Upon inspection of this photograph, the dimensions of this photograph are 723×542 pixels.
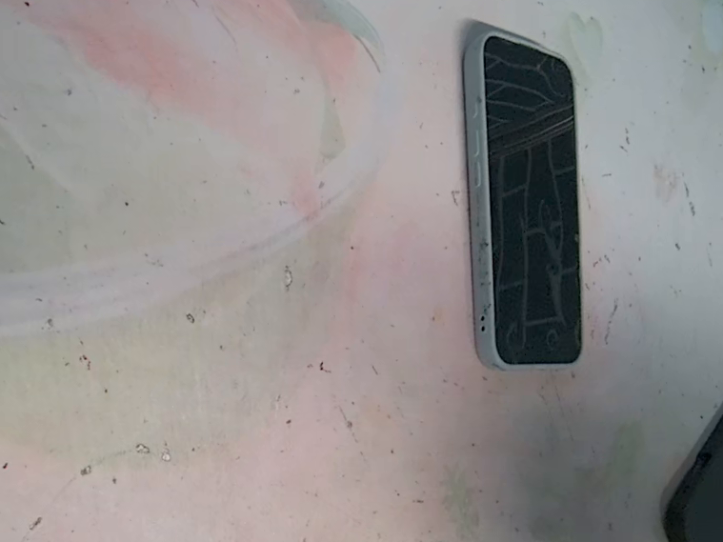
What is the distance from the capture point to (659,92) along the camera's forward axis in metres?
0.486

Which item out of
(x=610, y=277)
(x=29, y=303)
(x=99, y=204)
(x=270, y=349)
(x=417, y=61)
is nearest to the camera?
(x=29, y=303)

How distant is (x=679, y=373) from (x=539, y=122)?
0.192 meters

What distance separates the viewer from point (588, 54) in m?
0.437

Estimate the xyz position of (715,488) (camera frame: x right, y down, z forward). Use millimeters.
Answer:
(227, 136, 445)

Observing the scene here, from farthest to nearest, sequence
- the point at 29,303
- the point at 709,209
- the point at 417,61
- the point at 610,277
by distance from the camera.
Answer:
the point at 709,209 > the point at 610,277 > the point at 417,61 > the point at 29,303

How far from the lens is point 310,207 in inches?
10.91

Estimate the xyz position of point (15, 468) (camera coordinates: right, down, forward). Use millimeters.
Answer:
(-108, 56, 178)

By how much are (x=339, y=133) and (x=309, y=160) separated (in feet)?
0.070

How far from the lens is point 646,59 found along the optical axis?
479 millimetres

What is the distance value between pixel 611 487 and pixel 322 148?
0.251m

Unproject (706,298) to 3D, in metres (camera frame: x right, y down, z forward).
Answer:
(0.227, 0.026, 0.492)

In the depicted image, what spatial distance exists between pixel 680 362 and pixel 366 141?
10.93 inches

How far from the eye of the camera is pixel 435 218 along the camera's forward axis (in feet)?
1.071

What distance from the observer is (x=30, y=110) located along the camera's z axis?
20.8 cm

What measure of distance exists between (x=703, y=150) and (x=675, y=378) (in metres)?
0.153

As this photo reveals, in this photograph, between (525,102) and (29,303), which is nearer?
(29,303)

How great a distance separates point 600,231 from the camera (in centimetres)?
41.8

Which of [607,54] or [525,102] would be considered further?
[607,54]

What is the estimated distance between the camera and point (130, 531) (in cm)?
19.7

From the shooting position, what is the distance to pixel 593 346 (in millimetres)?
397

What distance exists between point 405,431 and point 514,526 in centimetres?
8.8

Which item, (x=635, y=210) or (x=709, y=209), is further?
(x=709, y=209)
